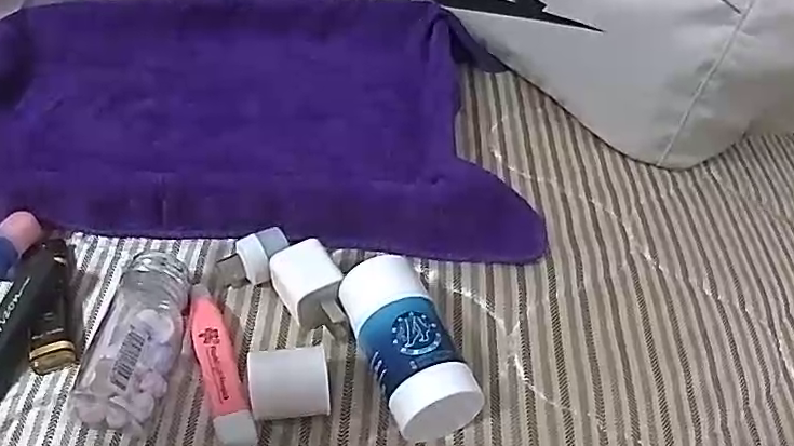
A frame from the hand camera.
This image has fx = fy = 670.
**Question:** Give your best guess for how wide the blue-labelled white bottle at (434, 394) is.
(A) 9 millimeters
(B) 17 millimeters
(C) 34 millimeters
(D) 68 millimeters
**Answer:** C

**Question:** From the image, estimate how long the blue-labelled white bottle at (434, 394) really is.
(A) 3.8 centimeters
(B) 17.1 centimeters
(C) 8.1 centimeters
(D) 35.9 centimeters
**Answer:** C

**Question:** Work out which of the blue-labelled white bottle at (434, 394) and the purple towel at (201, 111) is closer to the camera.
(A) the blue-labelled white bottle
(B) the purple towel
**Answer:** A

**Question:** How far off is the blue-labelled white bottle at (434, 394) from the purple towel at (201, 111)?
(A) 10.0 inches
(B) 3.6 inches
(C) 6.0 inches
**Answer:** A

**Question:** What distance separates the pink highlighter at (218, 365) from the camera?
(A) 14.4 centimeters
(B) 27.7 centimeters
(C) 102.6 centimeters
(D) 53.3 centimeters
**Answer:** B

